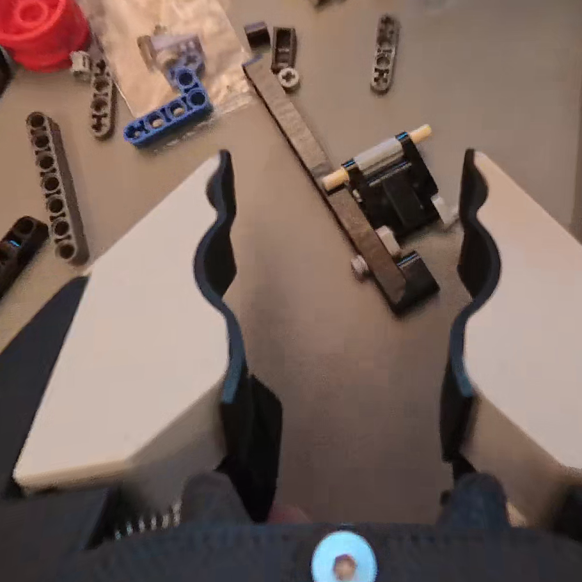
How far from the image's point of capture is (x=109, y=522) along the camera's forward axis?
6.6 centimetres

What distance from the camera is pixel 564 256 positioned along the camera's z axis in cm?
8.9

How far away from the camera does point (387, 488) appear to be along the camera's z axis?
0.161 m

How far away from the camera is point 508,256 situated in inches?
3.55

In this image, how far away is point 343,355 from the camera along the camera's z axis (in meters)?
0.167

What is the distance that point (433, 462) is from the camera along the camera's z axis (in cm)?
16.0

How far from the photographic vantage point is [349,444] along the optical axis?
0.537ft

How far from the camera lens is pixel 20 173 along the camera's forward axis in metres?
0.186
